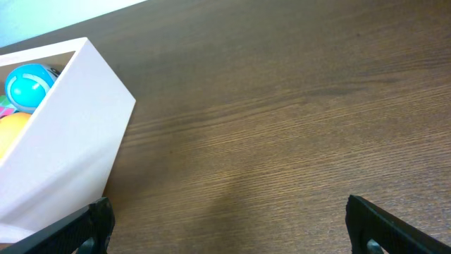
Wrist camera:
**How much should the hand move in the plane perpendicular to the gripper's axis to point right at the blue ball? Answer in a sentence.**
The move is 21.1 cm to the left and 1.4 cm up.

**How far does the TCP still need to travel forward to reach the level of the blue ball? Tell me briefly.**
Around 17.1 cm forward.

